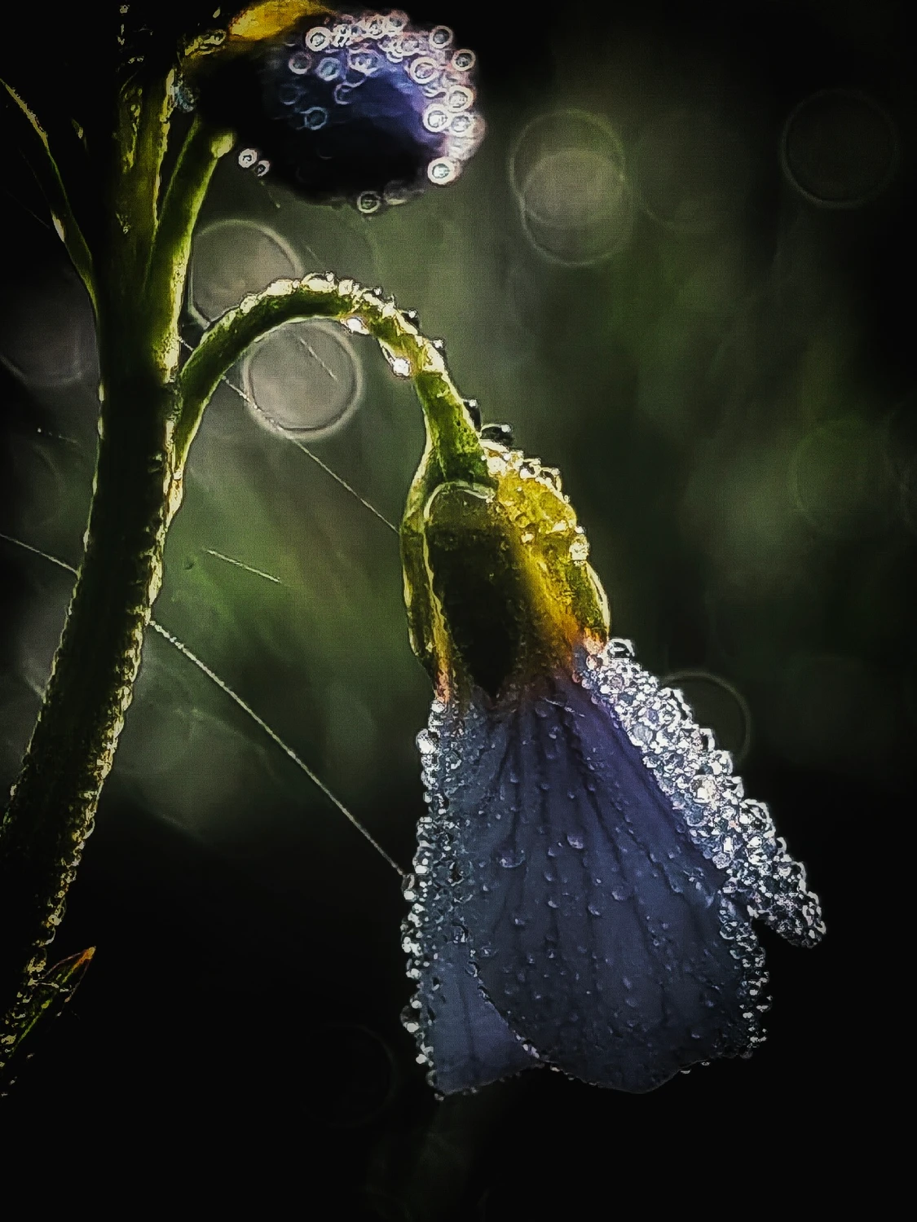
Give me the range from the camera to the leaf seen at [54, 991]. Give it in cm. 2.4 cm from the camera.
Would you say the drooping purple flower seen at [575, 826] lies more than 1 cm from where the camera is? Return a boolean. True
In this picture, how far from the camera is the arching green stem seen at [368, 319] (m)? Estimated at 0.024 m.
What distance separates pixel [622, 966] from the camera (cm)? It's roughly 2.3 cm from the lens.
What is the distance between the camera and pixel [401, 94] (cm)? It's roughly 2.5 cm from the lens.
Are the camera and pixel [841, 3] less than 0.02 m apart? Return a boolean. False
